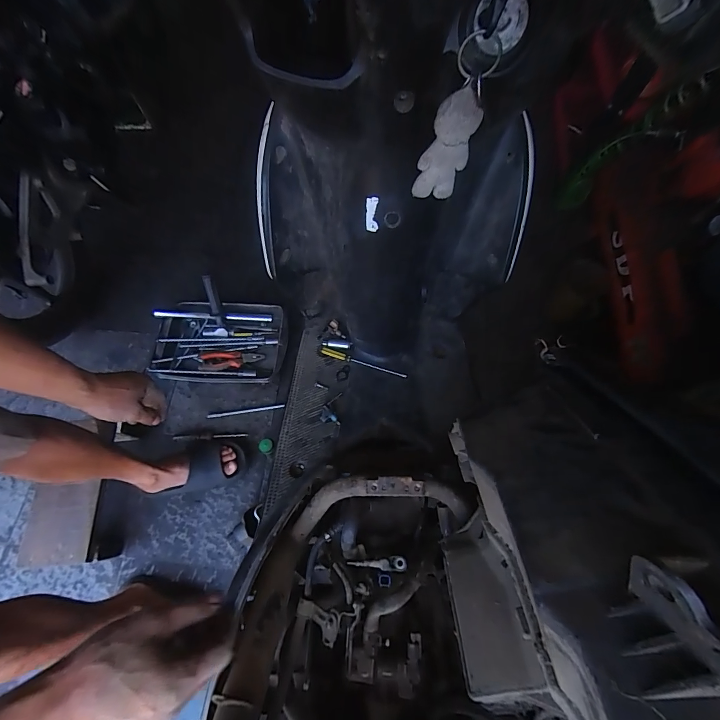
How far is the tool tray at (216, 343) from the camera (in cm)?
104.6
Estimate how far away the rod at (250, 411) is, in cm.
99.8
